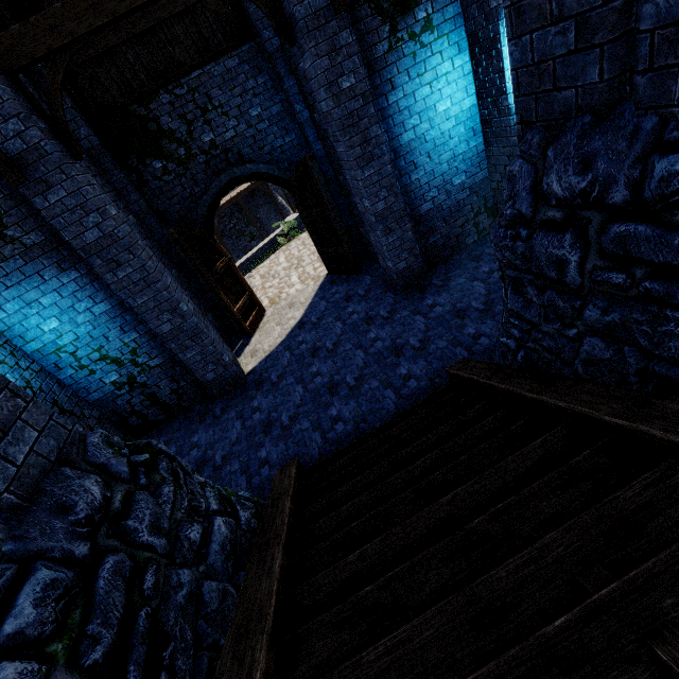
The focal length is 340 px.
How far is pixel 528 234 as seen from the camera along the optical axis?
283cm

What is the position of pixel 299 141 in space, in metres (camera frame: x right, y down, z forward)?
(-1.08, -5.35, 9.19)

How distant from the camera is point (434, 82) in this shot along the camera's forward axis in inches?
268

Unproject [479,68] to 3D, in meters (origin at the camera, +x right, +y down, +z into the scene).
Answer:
(2.72, -5.28, 6.61)

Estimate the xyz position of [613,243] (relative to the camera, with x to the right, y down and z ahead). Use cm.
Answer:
(180, -63, 223)

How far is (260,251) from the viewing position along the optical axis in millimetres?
17875

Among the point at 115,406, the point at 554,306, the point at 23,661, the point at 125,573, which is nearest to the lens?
the point at 23,661

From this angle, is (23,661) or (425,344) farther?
(425,344)

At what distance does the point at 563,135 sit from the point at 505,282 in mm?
1379

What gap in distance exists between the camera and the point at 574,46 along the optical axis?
2.12m

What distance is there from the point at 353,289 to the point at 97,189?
6087mm

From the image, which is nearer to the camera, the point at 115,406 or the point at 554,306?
the point at 554,306

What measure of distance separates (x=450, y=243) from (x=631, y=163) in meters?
6.77

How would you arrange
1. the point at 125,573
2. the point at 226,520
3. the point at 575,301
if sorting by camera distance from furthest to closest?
the point at 226,520 > the point at 575,301 > the point at 125,573

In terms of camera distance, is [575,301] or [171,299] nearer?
[575,301]

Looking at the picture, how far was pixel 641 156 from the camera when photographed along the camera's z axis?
6.61 feet

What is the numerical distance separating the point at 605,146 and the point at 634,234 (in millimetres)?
591

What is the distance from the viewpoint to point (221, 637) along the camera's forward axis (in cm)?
254

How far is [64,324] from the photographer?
674 cm

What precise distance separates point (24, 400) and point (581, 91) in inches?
176

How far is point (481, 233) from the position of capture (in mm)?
8750

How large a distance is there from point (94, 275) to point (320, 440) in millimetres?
5333

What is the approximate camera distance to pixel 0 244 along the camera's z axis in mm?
5871
